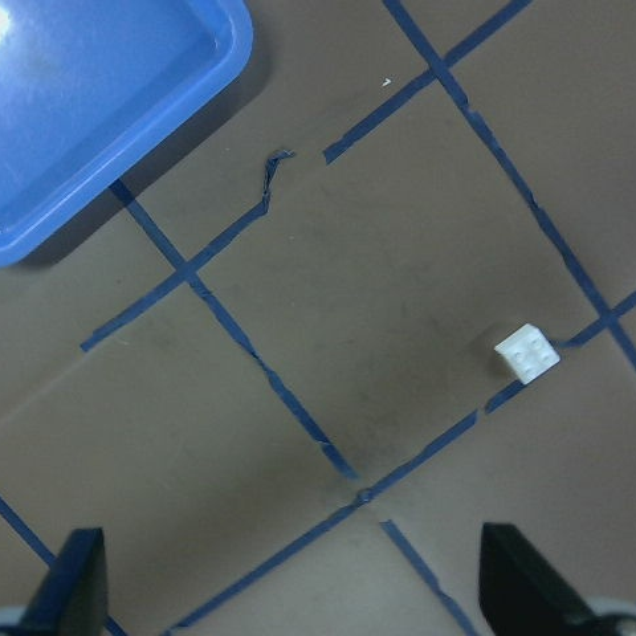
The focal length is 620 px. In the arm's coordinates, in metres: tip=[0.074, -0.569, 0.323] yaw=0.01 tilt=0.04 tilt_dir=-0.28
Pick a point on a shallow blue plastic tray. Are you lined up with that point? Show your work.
Shallow blue plastic tray: pixel (0, 111)
Where the gripper would land: (243, 341)
Error right in the image ≈ -0.173 m
Error up in the image ≈ 0.176 m
Image right, in the arm's axes = (cos(yaw), sin(yaw)) = (cos(0.01), sin(0.01)) = (1.000, 0.010)
Image up, in the arm's axes = (-sin(yaw), cos(yaw)) = (-0.010, 1.000)
Move = error right × image right + error up × image up = -0.173 × (1.000, 0.010) + 0.176 × (-0.010, 1.000) = (-0.175, 0.174) m
Target = tip + move = (0.074, -0.569) + (-0.175, 0.174) = (-0.101, -0.395) m
Length of the move = √((-0.175)² + 0.174²) = 0.247 m
Lined up (within 0.02 m)? 0.247 ≥ 0.02, so no
